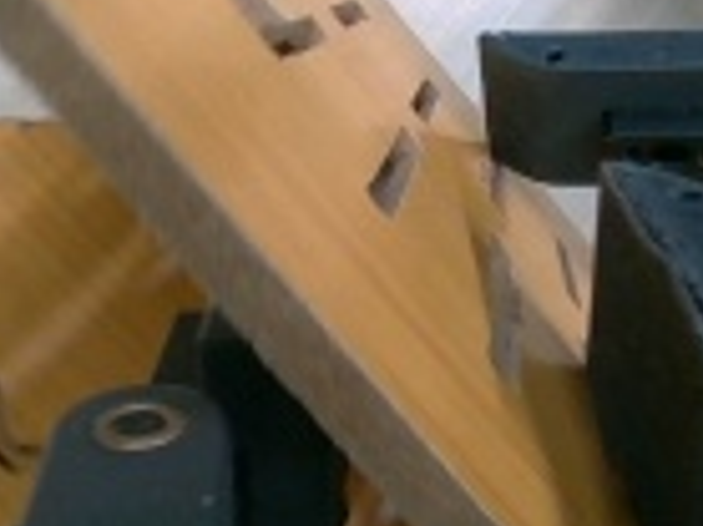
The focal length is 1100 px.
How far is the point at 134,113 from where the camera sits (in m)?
0.076

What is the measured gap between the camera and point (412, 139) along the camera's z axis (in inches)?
4.90

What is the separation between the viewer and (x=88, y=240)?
0.501 feet

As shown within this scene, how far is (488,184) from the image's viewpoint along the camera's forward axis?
0.494ft

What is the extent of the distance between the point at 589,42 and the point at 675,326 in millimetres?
80

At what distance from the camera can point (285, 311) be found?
2.59 inches

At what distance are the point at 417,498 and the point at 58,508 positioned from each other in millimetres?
22

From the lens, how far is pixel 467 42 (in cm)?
21.5

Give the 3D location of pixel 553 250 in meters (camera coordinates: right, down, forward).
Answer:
(0.029, -0.002, 0.156)

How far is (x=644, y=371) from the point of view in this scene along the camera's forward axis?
8.7 centimetres

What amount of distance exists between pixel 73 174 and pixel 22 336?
2.5 cm

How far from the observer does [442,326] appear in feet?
0.270

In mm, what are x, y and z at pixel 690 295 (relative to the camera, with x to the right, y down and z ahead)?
(25, 2, 80)

